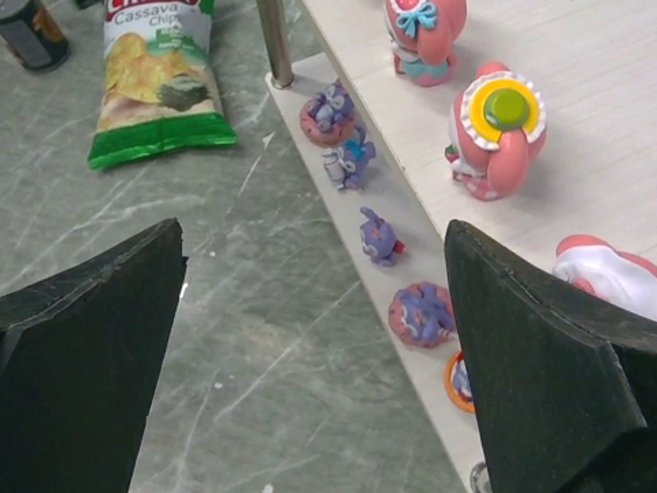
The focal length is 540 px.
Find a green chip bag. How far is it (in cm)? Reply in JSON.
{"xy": [159, 67], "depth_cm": 64.9}
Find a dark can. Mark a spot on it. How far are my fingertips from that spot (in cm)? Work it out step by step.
Where the fingertips would meet: at (312, 233), depth ≈ 14.9 cm
Dark can: at (25, 23), depth ≈ 69.0 cm
Forward = object depth - fingertip depth = 69.0 - 14.9 = 54.1 cm
Right of the fingertips ≈ -39.1 cm
Down from the fingertips ≈ -20.3 cm
Total distance = sqrt(forward^2 + right^2 + down^2) = sqrt(54.1^2 + (-39.1)^2 + (-20.3)^2) = 69.8 cm
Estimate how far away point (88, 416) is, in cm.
9.3
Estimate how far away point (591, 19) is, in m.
0.303
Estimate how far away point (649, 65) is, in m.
0.286
